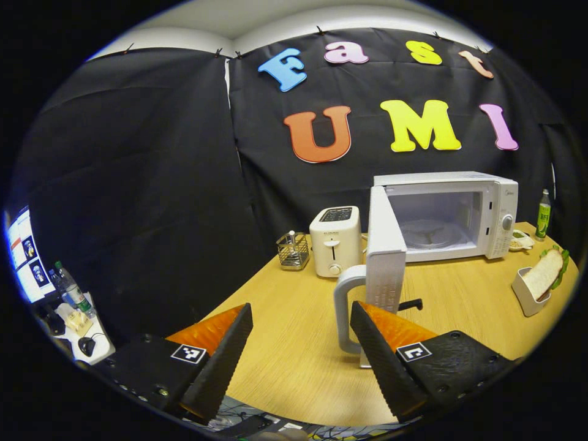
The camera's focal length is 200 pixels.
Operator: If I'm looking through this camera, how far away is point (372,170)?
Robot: 71.4 centimeters.
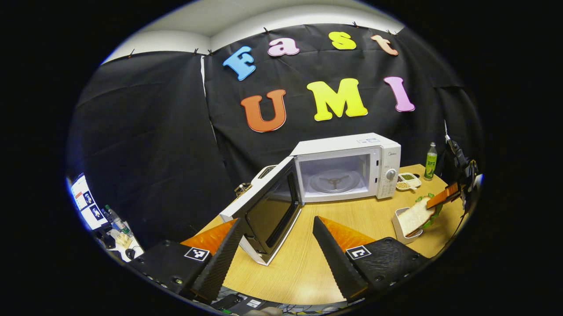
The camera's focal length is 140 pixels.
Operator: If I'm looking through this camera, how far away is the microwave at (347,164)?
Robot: 58.3 centimeters.
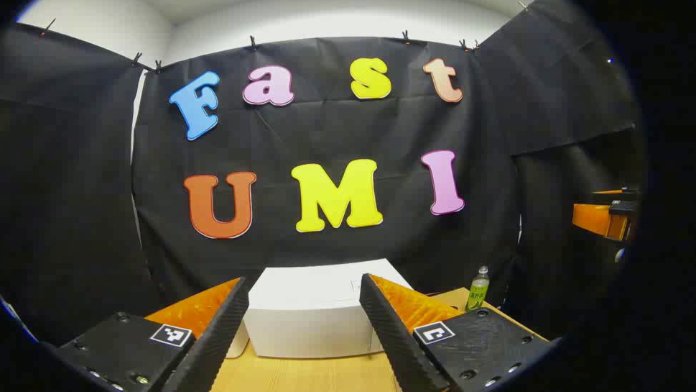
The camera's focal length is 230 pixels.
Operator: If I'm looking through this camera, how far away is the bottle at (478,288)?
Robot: 54.6 centimeters.
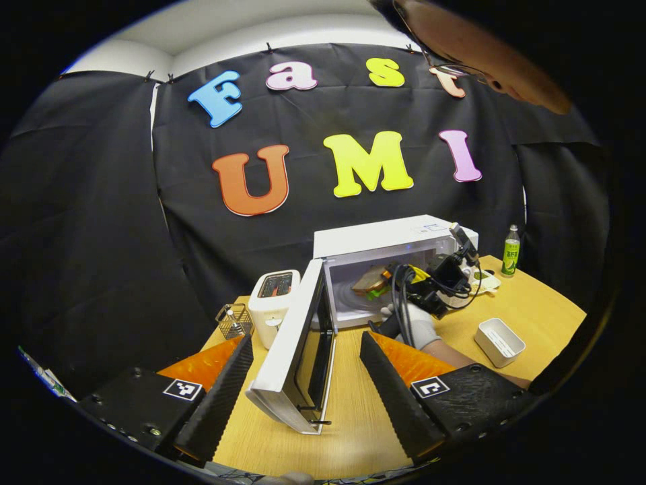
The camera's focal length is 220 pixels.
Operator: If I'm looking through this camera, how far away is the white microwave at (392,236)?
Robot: 48.2 centimeters.
